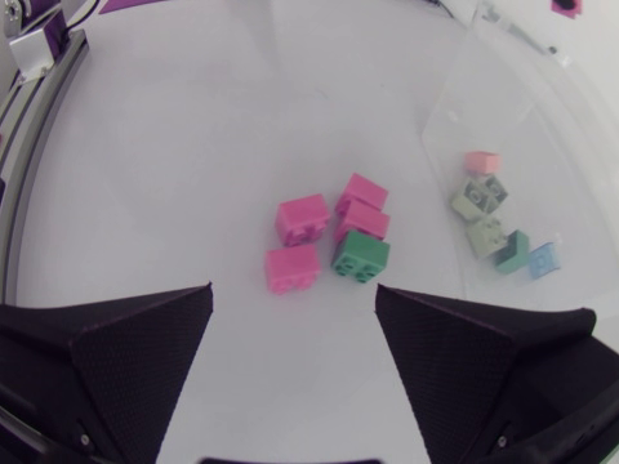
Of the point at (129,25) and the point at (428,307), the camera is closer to the point at (428,307).
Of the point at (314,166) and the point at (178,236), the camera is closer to the point at (178,236).
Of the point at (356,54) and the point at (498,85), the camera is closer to the point at (498,85).
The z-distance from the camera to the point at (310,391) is 18cm.
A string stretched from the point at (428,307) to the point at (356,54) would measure 40cm.
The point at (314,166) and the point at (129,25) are 41cm apart.
